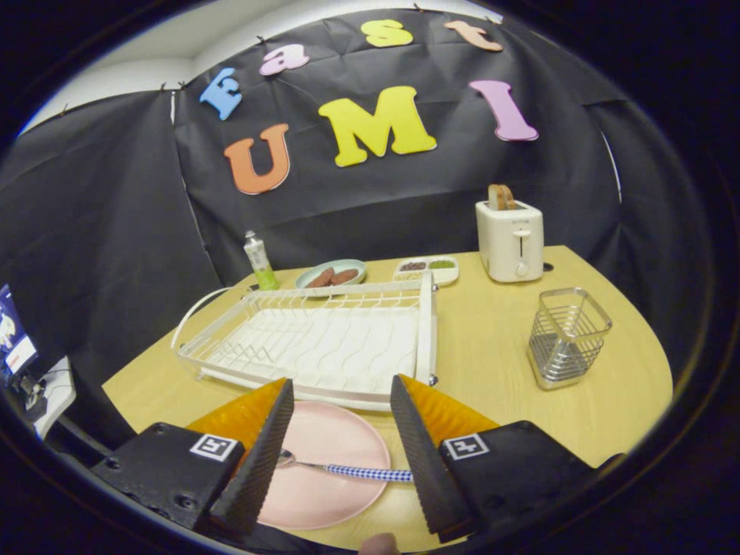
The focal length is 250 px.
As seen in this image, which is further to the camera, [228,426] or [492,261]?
[492,261]

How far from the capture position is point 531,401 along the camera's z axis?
0.194 meters

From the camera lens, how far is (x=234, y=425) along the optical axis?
75 mm

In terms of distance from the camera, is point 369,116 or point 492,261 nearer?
point 492,261

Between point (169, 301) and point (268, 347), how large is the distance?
2.209 ft

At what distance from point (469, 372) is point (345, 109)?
0.873m

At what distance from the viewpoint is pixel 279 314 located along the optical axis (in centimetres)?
50.5

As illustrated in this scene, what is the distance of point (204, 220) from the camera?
2.829 ft

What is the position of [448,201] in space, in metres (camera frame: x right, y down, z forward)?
(0.247, -0.269, 0.714)

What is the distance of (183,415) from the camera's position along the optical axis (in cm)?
21.9

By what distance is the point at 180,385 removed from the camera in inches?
11.38

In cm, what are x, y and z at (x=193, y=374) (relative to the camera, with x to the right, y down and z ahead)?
(-30.4, 19.5, 32.1)

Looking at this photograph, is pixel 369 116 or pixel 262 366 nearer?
pixel 262 366

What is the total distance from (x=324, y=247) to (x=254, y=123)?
2.077 feet

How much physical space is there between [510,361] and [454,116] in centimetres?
77.4

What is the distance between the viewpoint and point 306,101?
2.056 feet

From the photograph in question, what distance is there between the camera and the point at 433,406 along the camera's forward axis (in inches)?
3.96
